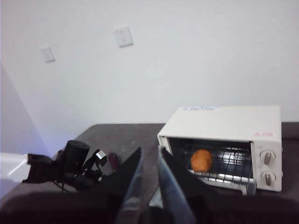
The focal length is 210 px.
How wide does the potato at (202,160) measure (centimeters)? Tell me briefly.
My estimate is 6.9 cm.
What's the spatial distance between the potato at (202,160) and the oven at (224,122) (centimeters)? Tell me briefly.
About 14.1 cm.
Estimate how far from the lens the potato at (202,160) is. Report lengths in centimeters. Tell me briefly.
Close to 67.8 cm.
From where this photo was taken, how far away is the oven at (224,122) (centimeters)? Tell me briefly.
Roughly 67.7 cm.
